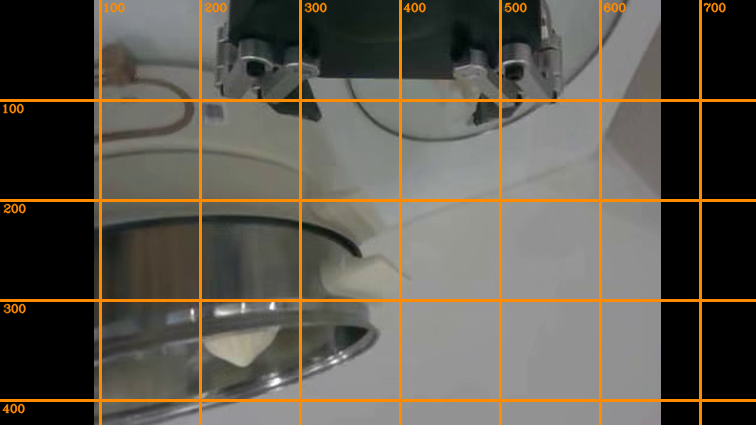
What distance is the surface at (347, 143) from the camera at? Approx. 18 inches
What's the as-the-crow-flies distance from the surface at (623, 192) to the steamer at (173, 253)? Approx. 25 inches
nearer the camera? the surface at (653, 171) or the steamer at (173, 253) The steamer at (173, 253)
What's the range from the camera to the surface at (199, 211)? Approx. 10 inches
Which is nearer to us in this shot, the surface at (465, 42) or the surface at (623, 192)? The surface at (465, 42)
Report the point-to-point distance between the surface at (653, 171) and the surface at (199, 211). Approx. 27 inches
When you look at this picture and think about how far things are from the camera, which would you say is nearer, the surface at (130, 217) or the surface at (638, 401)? The surface at (130, 217)
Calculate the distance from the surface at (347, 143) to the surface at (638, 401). Approx. 20 inches
